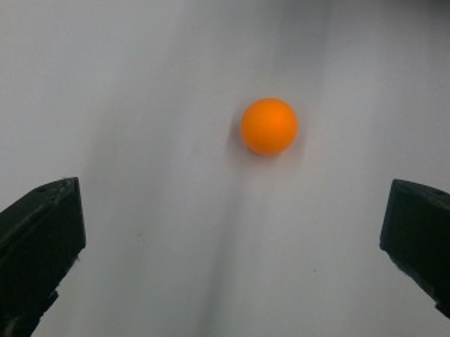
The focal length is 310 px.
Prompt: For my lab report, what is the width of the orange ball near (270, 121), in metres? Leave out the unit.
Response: 0.039

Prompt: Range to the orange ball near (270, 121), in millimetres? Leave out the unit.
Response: 205

